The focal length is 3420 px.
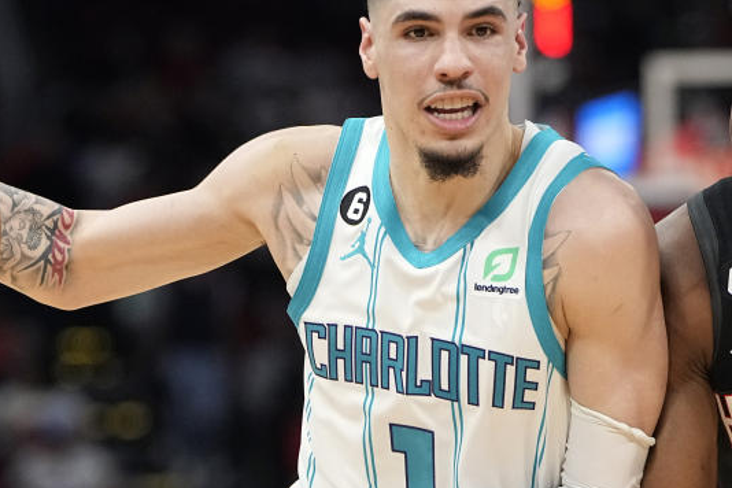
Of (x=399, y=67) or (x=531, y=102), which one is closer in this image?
(x=399, y=67)

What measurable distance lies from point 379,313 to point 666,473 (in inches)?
27.1

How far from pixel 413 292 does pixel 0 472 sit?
53.1 ft

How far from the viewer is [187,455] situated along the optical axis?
25435 mm

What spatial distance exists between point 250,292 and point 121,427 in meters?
2.19

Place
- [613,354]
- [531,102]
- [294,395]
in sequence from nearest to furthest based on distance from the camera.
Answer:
[613,354] < [531,102] < [294,395]

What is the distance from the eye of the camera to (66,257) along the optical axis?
7970 millimetres

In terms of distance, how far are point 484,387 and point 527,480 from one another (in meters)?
0.25

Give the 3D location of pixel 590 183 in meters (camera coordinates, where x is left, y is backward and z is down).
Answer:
(-0.47, -7.13, -0.13)

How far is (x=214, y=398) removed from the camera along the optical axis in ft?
84.6

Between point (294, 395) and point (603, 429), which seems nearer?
point (603, 429)

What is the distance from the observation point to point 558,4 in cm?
1647

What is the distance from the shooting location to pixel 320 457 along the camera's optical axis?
7.44 meters

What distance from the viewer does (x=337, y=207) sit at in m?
7.52

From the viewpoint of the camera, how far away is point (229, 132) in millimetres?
30549

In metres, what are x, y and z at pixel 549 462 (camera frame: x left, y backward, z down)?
(-0.38, -7.11, 0.45)

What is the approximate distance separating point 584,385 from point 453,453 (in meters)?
0.32

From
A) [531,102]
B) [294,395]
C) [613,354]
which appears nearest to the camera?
[613,354]

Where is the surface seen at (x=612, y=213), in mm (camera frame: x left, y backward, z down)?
(-498, -6946, -62)

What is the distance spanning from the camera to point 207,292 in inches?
1028

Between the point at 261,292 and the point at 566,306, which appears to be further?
the point at 261,292

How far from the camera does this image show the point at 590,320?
6898 millimetres

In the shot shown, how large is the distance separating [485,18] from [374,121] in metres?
0.88
